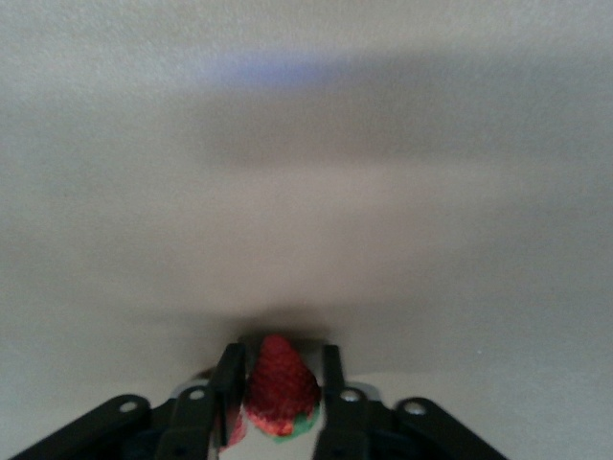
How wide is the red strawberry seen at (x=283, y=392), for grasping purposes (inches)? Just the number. 1.1
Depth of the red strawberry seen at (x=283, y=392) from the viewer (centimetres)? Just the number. 13.6
